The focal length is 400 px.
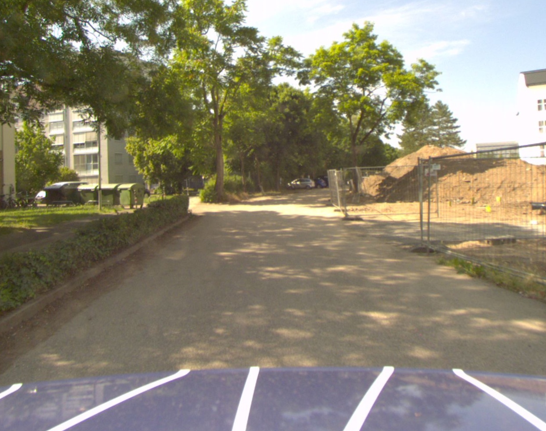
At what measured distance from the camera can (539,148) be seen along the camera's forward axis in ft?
236

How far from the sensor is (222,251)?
9699mm

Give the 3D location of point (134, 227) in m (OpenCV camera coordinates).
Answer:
(-3.24, 0.26, 9.21)

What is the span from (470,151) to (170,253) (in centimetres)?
3776

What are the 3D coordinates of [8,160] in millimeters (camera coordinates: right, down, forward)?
(-17595, -3663, 25347)

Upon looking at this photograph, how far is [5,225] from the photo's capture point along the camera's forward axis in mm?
14141

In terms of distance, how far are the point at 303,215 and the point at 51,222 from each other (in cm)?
1009

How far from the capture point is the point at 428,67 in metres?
24.3

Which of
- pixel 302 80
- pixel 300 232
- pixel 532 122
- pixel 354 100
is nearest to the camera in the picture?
pixel 300 232

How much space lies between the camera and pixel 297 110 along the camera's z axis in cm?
3676

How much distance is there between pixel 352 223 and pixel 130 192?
42.1ft

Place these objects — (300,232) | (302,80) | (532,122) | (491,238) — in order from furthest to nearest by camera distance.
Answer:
(532,122) → (302,80) → (300,232) → (491,238)

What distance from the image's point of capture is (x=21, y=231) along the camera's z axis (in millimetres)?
12076

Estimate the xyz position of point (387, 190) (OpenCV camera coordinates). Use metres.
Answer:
(7.95, -1.86, 28.12)

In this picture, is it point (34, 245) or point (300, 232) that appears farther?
point (300, 232)

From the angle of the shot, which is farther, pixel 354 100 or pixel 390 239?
pixel 354 100

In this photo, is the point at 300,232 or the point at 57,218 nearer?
the point at 300,232

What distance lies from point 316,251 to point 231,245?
2.30 meters

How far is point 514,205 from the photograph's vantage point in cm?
1729

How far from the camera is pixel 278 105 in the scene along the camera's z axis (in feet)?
118

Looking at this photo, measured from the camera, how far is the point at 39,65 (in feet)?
19.8

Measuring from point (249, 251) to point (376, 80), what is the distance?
69.7 feet

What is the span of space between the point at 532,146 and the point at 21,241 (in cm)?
8267
